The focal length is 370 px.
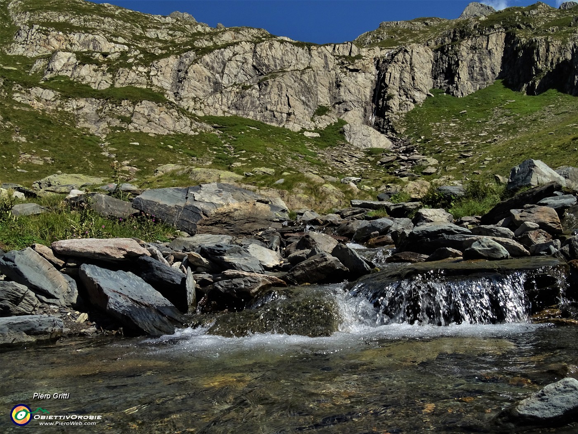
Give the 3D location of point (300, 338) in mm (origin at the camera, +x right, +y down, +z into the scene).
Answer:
(206, 2198, 6691)

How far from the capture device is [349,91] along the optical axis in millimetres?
76750

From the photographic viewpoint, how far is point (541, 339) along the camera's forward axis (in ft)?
17.9

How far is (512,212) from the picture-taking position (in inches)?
500

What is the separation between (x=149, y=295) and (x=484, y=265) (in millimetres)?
7551

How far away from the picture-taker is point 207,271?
10.2 metres

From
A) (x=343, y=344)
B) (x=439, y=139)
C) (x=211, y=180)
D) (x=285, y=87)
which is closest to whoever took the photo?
(x=343, y=344)

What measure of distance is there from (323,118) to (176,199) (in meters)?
61.5

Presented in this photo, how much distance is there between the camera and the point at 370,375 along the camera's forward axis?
13.9 ft

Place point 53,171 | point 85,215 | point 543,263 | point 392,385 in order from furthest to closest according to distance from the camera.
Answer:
1. point 53,171
2. point 85,215
3. point 543,263
4. point 392,385

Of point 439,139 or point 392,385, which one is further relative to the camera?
point 439,139

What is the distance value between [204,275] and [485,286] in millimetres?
6506

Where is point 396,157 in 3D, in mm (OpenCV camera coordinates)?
(16139, -8925, 55562)

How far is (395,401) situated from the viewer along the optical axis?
3410mm

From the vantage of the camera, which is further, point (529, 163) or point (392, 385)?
point (529, 163)

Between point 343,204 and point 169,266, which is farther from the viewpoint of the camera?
point 343,204

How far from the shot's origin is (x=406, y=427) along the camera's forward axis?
291 centimetres

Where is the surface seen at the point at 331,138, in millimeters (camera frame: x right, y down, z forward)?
(7813, -14380, 67438)

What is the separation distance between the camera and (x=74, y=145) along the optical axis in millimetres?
45781

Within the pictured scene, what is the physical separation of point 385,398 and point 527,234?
9430mm

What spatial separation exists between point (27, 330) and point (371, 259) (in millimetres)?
9068

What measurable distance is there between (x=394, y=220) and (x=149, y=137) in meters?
45.8

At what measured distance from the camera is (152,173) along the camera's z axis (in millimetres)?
38688
